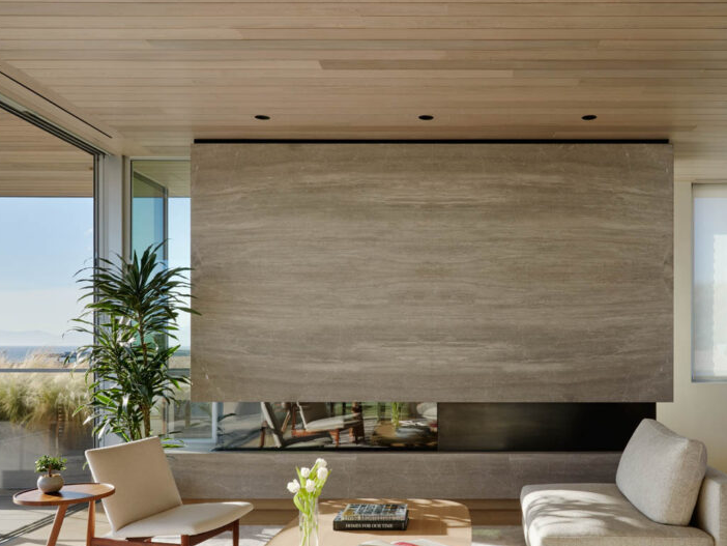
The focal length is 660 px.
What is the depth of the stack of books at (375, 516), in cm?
314.1
